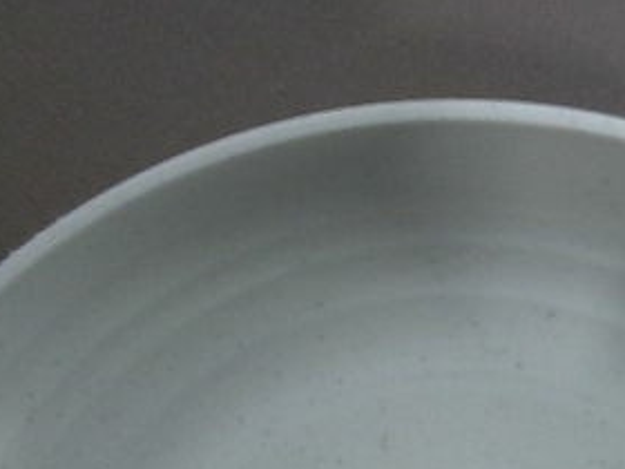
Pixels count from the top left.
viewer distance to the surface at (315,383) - 178 millimetres
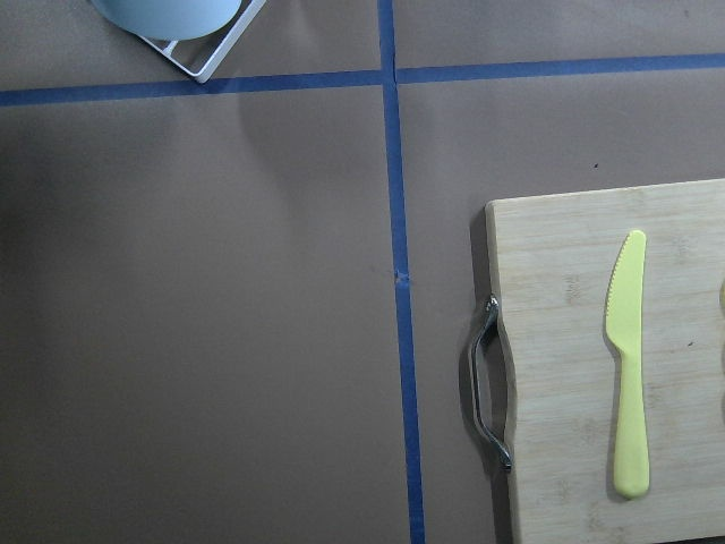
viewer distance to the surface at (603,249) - 337 millimetres
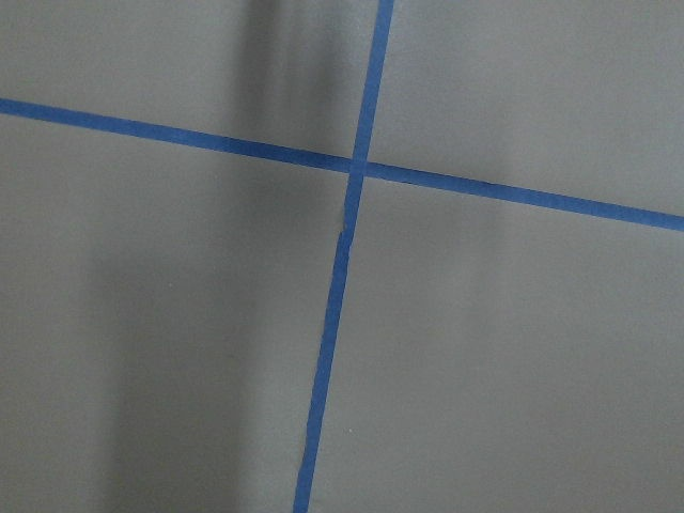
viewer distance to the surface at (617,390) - 344 millimetres
